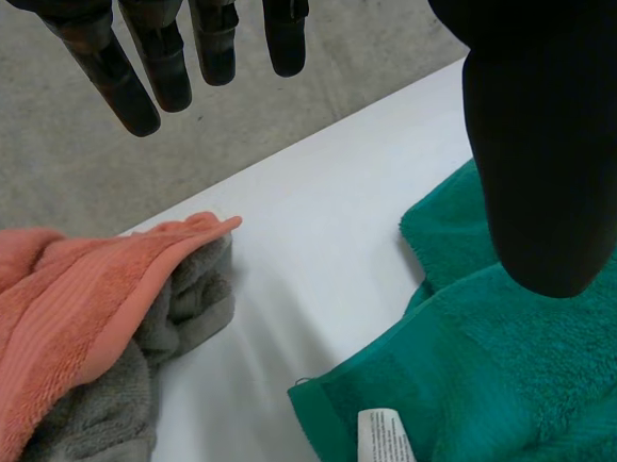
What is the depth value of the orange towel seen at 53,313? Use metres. The orange towel seen at 53,313 sits about 0.249 m away.
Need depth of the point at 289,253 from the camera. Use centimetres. About 40.2 cm from the camera.
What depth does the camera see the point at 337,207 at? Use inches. Approximately 17.6 in.
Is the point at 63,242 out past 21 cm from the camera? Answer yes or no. yes
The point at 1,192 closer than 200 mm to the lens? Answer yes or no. no
